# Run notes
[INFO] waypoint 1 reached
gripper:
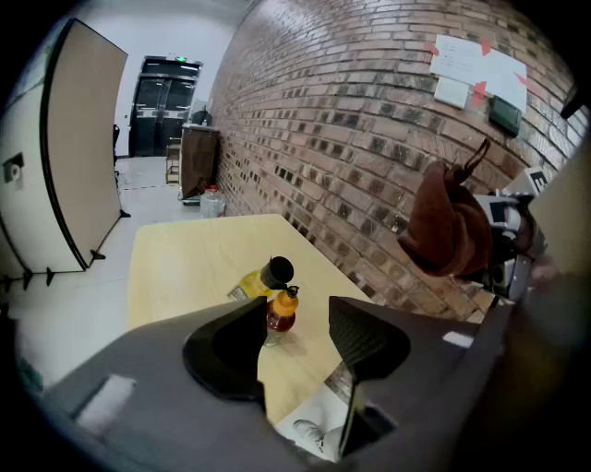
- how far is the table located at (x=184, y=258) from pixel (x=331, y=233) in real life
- 49.0 centimetres
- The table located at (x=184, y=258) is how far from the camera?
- 31.7 centimetres
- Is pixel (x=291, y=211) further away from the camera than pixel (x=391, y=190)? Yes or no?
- yes
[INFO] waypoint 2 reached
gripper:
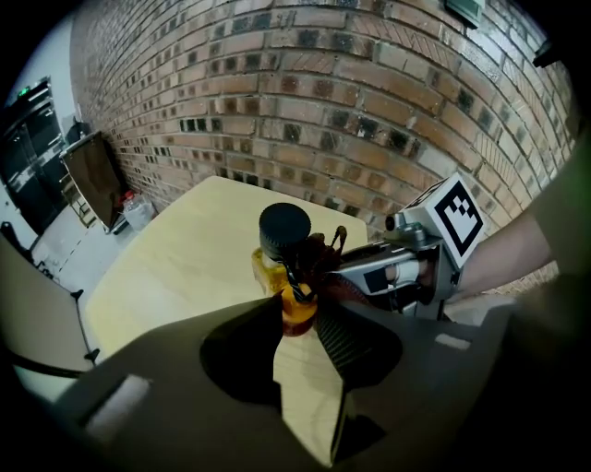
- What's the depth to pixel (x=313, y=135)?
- 31.1 centimetres
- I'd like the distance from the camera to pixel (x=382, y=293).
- 11.2 centimetres
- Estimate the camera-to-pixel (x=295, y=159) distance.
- 37.0 centimetres
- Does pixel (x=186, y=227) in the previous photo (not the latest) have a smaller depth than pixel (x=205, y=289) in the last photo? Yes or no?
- no
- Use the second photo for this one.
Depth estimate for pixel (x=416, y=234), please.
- 10.8 centimetres
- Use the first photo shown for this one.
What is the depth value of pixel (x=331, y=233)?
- 51.9 centimetres
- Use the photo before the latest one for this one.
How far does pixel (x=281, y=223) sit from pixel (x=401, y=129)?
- 58.1 centimetres
